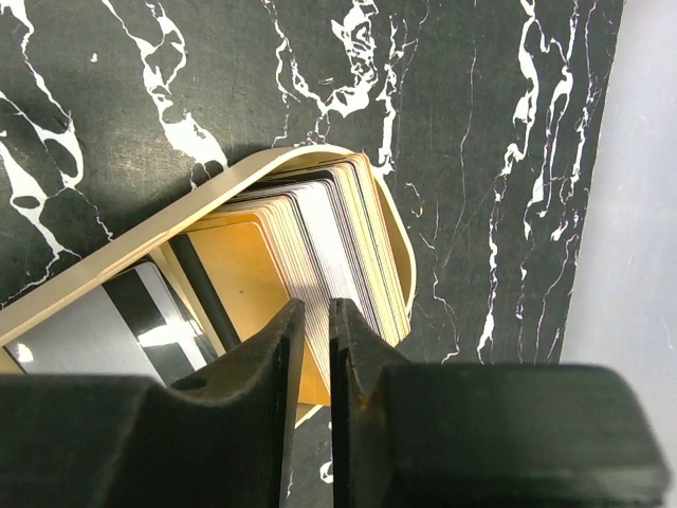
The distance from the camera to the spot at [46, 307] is 0.124 meters.
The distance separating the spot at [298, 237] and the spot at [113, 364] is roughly 0.092 meters.
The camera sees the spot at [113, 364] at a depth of 0.164 meters.
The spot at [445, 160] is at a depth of 0.250 meters.
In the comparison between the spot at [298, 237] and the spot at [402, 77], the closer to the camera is the spot at [298, 237].
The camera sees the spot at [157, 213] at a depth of 0.167 meters.
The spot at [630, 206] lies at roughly 0.352 meters from the camera.
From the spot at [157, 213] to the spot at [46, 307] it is 0.056 meters.
